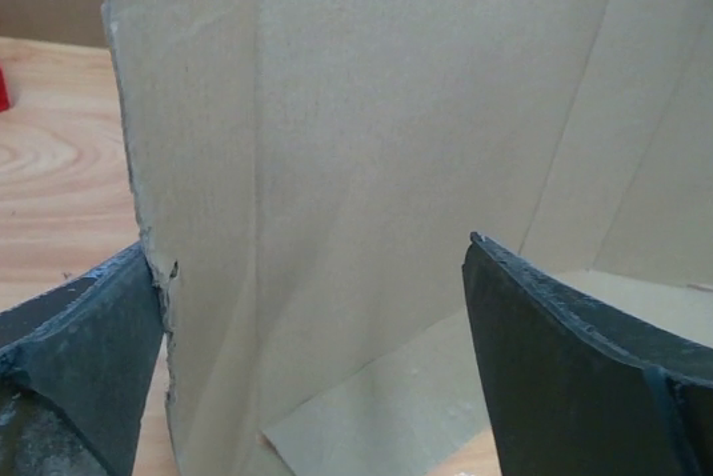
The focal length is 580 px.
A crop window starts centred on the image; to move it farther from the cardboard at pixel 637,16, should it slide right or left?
Left.
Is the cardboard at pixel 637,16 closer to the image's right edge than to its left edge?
Yes.
